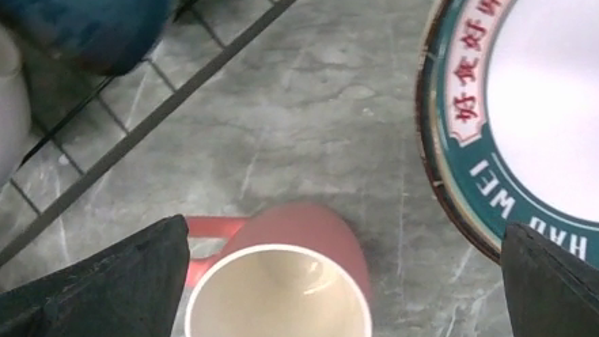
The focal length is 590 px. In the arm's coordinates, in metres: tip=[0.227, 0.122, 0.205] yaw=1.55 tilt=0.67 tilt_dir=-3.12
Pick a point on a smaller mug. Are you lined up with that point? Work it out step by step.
Smaller mug: pixel (279, 321)
Spot straight below the gripper: (367, 121)
Error right in the image ≈ -0.044 m
Error up in the image ≈ -0.099 m
Image right, in the arm's axes = (cos(yaw), sin(yaw)) = (cos(1.55), sin(1.55)) = (0.021, 1.000)
Image up, in the arm's axes = (-sin(yaw), cos(yaw)) = (-1.000, 0.021)
Move = error right × image right + error up × image up = -0.044 × (0.021, 1.000) + (-0.099) × (-1.000, 0.021) = (0.098, -0.046) m
New position = tip + move = (0.227, 0.122) + (0.098, -0.046) = (0.325, 0.076) m
Length of the move = √(0.098² + (-0.046)²) = 0.108 m
Lined up (within 0.02 m)? 0.108 ≥ 0.02, so no
